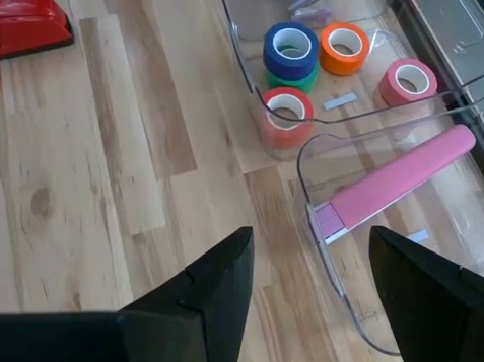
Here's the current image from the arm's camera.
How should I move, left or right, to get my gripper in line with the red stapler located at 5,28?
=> Left, as far as I can tell.
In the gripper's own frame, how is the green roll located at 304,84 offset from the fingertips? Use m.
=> Using the gripper's own axes, the move from the fingertips to the green roll located at 304,84 is 0.01 meters right, 0.03 meters up and 0.30 meters forward.
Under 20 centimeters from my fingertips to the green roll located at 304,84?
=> No
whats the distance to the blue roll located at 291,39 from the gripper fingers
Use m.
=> 0.32 meters.
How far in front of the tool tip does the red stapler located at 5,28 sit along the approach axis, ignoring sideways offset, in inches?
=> About 11 inches, forward only.
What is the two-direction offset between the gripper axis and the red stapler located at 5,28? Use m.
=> Move the gripper 0.30 meters left and 0.09 meters up.
